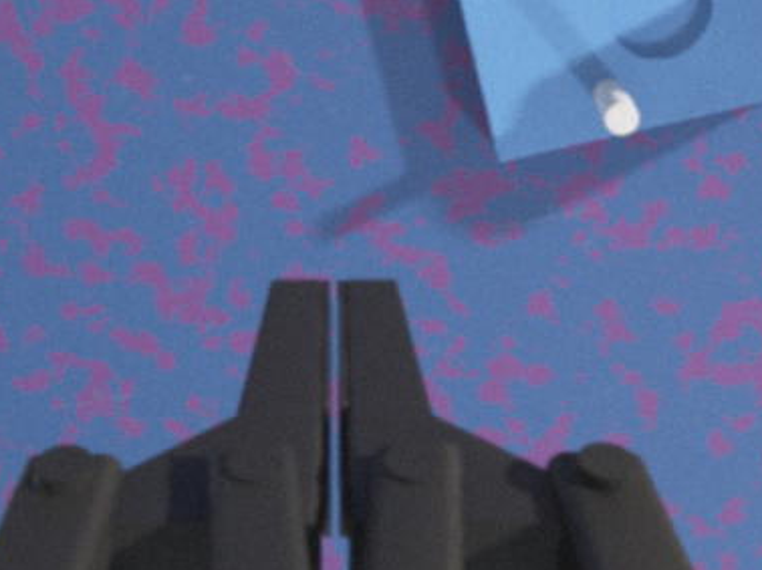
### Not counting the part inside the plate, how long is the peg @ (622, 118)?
Approx. 1 in

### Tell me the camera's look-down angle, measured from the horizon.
Approx. 68 degrees

